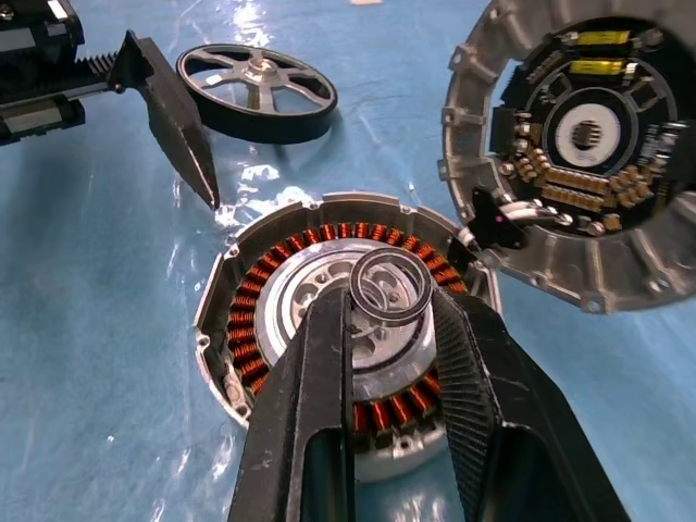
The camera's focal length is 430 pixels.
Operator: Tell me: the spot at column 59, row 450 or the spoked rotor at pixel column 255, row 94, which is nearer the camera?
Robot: I'd say the spot at column 59, row 450.
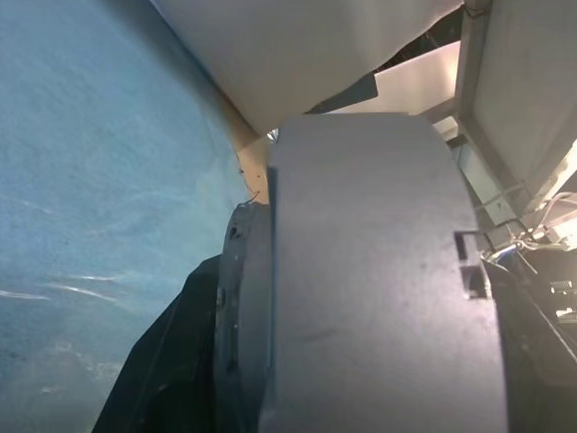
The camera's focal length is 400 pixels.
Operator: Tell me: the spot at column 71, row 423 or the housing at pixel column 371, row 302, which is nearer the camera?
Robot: I'd say the housing at pixel column 371, row 302.
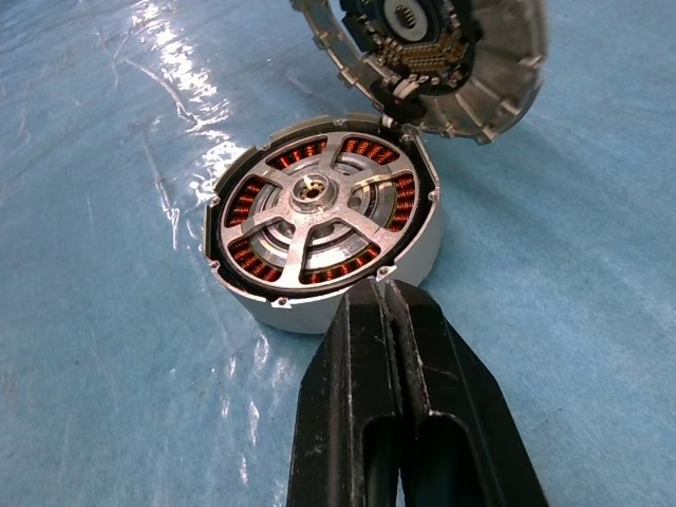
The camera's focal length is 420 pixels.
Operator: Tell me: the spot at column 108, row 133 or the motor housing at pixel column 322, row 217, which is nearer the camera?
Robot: I'd say the motor housing at pixel column 322, row 217.
